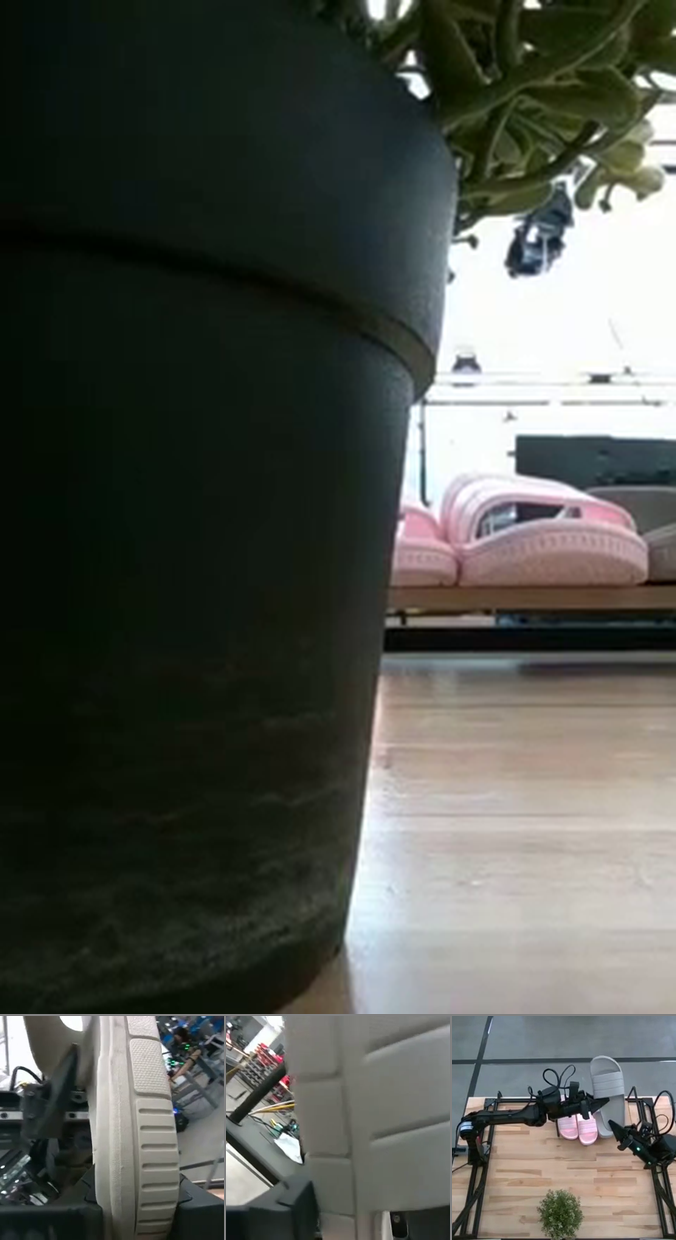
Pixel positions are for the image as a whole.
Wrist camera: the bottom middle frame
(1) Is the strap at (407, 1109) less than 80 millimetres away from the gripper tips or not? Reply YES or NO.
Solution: YES
